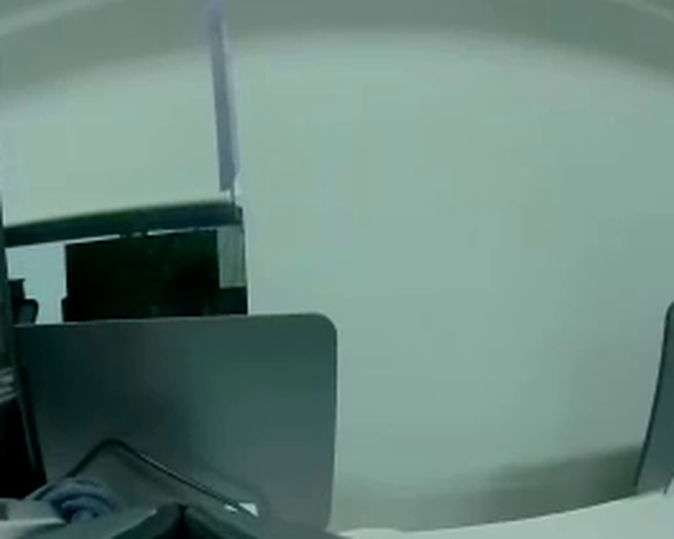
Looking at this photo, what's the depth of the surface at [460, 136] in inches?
27 inches
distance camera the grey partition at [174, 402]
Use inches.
13 inches
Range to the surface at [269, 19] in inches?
25 inches
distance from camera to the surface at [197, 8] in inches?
25 inches
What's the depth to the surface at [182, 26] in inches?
24 inches
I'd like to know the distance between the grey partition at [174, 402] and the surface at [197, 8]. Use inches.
27 inches
